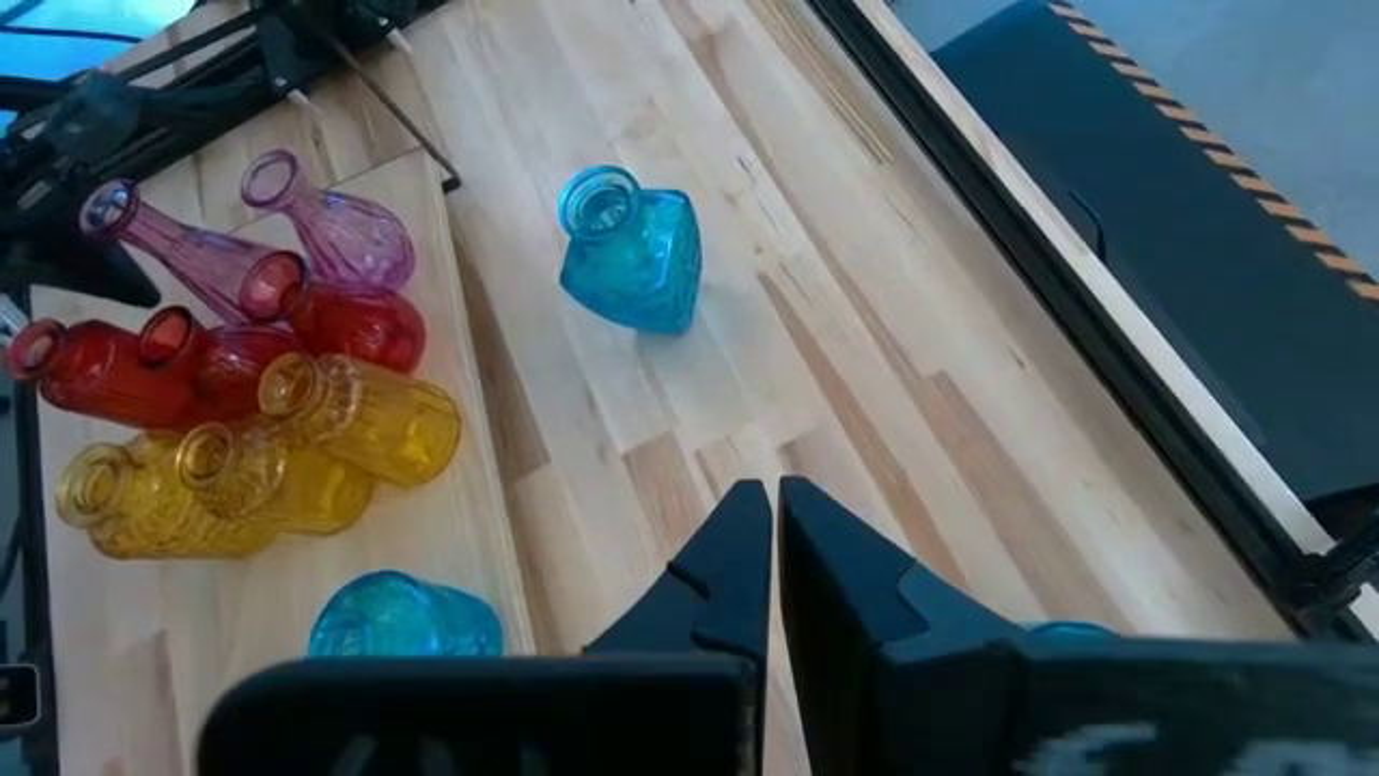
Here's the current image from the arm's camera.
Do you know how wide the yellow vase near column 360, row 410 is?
2.0 in
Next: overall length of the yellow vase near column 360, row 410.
4.3 in
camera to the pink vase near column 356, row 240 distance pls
17.3 in
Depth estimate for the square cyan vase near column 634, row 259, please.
15.2 in
